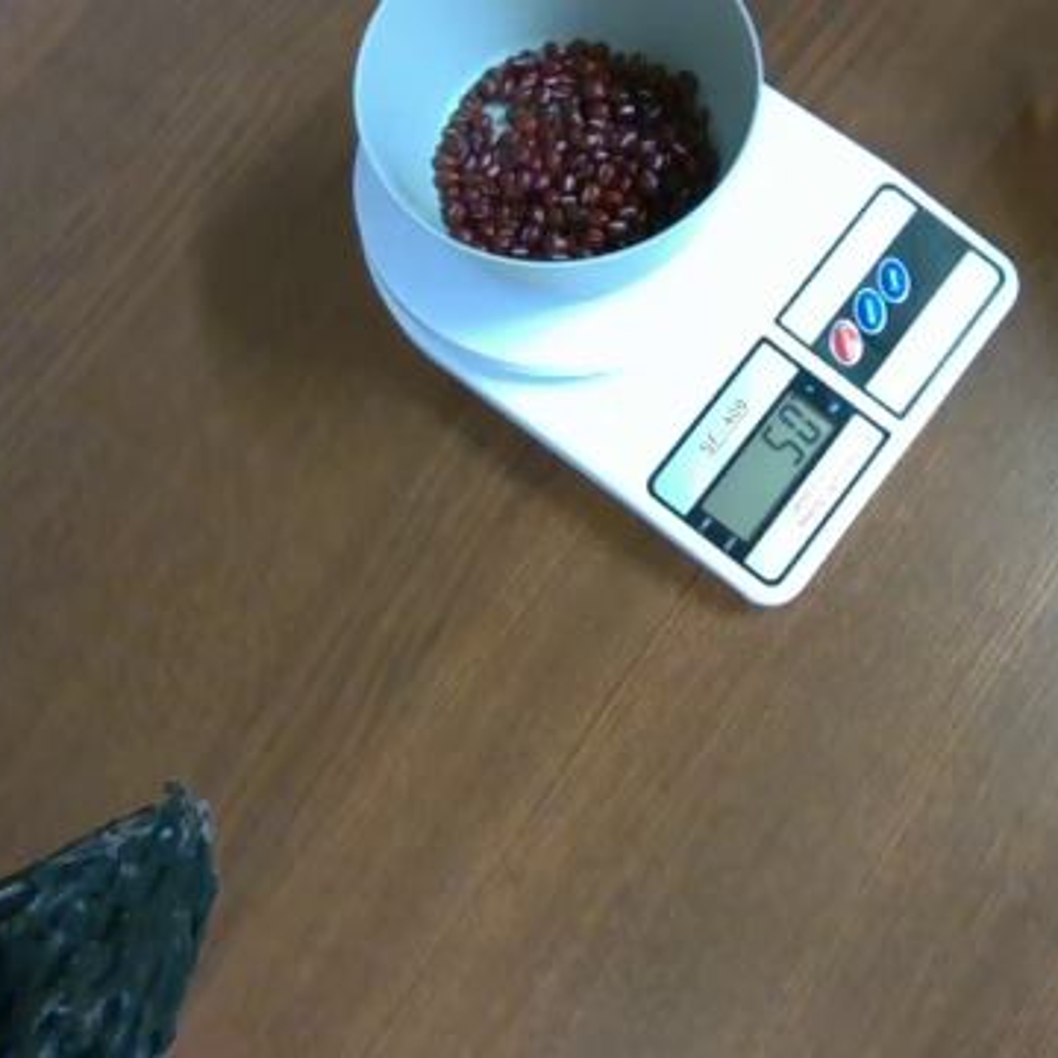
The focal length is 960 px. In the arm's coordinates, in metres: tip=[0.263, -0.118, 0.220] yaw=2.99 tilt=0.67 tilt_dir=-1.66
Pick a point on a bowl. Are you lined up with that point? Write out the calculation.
Bowl: pixel (439, 42)
Going straight down, the gripper lands at: (703, 779)
Error right in the image ≈ -0.084 m
Error up in the image ≈ 0.232 m
Image right, in the arm's axes = (cos(yaw), sin(yaw)) = (cos(2.99), sin(2.99)) = (-0.989, 0.151)
Image up, in the arm's axes = (-sin(yaw), cos(yaw)) = (-0.151, -0.989)
Move = error right × image right + error up × image up = -0.084 × (-0.989, 0.151) + 0.232 × (-0.151, -0.989) = (0.048, -0.242) m
New position = tip + move = (0.263, -0.118) + (0.048, -0.242) = (0.311, -0.360) m
Distance to move = √(0.048² + (-0.242)²) = 0.247 m
Lined up (within 0.02 m)? 0.247 ≥ 0.02, so no
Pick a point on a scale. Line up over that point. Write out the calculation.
Scale: pixel (733, 386)
Going straight down, the gripper lands at: (703, 779)
Error right in the image ≈ 0.010 m
Error up in the image ≈ 0.131 m
Image right, in the arm's axes = (cos(yaw), sin(yaw)) = (cos(2.99), sin(2.99)) = (-0.989, 0.151)
Image up, in the arm's axes = (-sin(yaw), cos(yaw)) = (-0.151, -0.989)
Move = error right × image right + error up × image up = 0.010 × (-0.989, 0.151) + 0.131 × (-0.151, -0.989) = (-0.030, -0.128) m
New position = tip + move = (0.263, -0.118) + (-0.030, -0.128) = (0.233, -0.246) m
Distance to move = √((-0.030)² + (-0.128)²) = 0.131 m
Lined up to begin with (within 0.02 m)? 0.131 ≥ 0.02, so no
